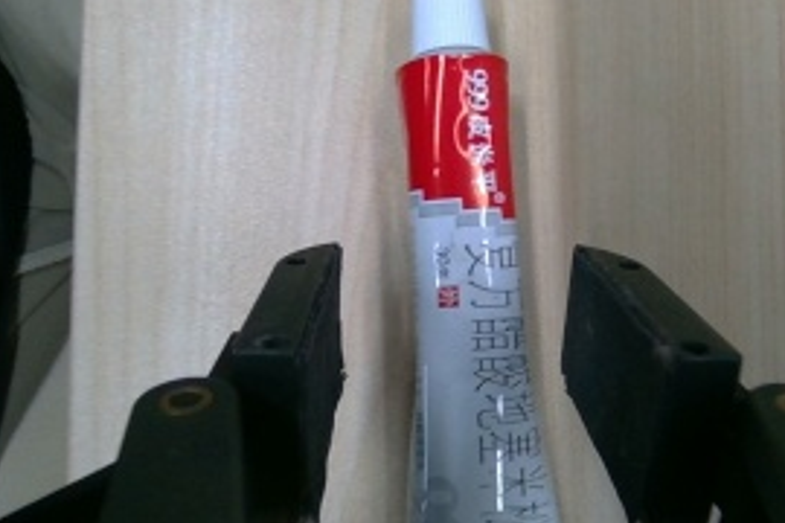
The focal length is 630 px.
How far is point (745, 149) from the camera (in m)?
0.13
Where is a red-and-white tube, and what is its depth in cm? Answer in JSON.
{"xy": [484, 509], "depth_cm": 11.3}
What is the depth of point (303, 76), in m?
0.13
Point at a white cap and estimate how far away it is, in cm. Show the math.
Location: (449, 18)
Opposite edges: (414, 10), (481, 10)
Size in the image = 481 - 414 = 67 px
Physical size ≈ 1.2 cm
Depth = focal length · physical size / size in the image = 630 · 1.2 / 67 = 11.3 cm
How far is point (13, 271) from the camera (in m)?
0.22
